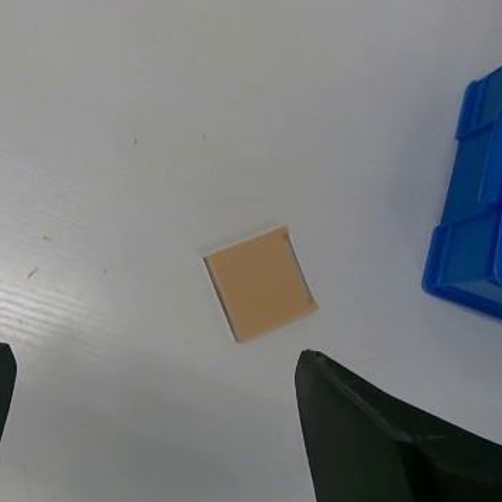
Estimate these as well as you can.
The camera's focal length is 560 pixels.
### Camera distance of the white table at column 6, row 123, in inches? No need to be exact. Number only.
15

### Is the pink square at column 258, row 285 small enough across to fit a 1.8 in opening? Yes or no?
no

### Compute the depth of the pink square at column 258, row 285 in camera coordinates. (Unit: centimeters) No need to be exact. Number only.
41

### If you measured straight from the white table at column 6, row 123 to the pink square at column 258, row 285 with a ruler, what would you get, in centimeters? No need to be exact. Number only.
21

